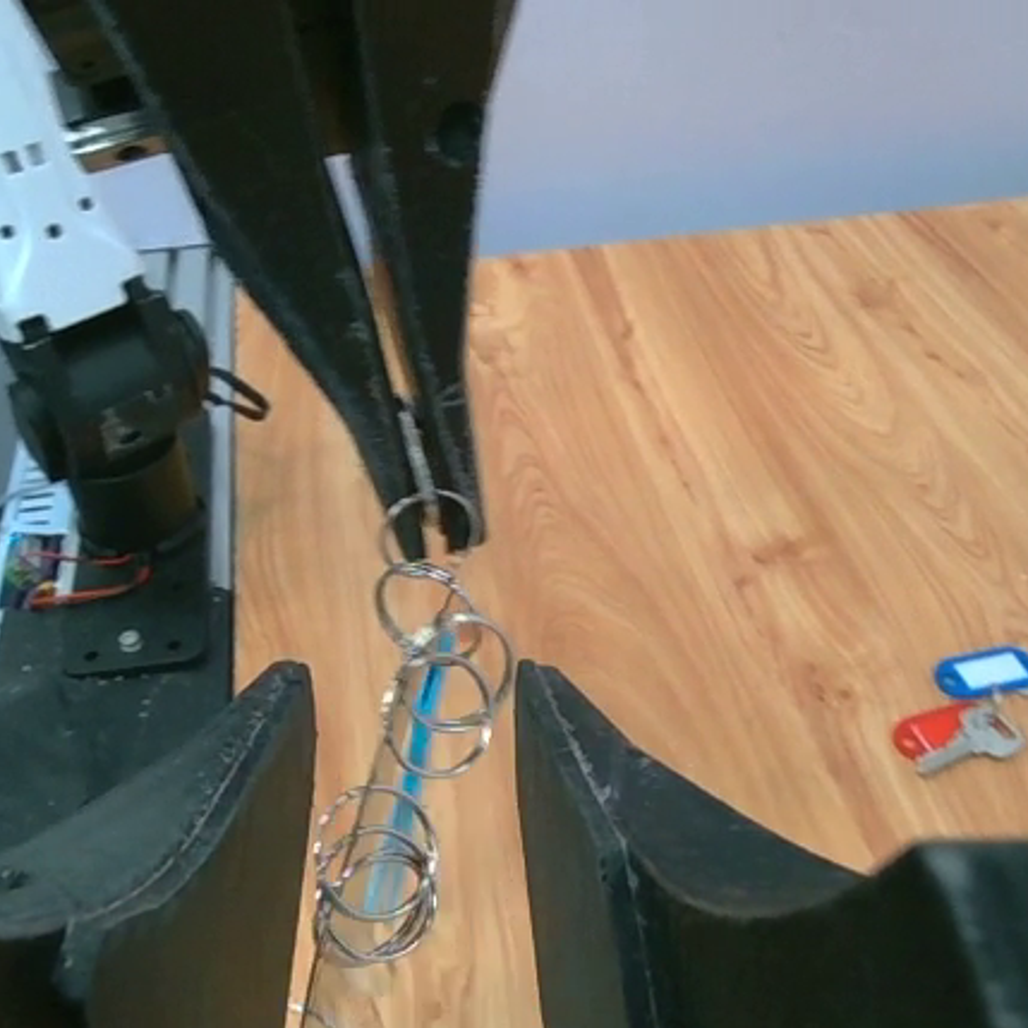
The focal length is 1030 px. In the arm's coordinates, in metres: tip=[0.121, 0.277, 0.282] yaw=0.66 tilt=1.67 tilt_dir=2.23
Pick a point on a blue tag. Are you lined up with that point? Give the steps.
Blue tag: at (1000, 669)
Spot straight below the gripper: below the image
Gap right in the image ≈ 0.262 m
Gap up in the image ≈ 0.208 m
Image right, in the arm's axes = (cos(yaw), sin(yaw)) = (cos(0.66), sin(0.66)) = (0.790, 0.613)
Image up, in the arm's axes = (-sin(yaw), cos(yaw)) = (-0.613, 0.790)
Move = gap right × image right + gap up × image up = 0.262 × (0.790, 0.613) + 0.208 × (-0.613, 0.790) = (0.079, 0.325) m
New position = tip + move = (0.121, 0.277) + (0.079, 0.325) = (0.200, 0.602) m
Distance to move = √(0.079² + 0.325²) = 0.334 m
Lined up (within 0.02 m)? 0.334 ≥ 0.02, so no
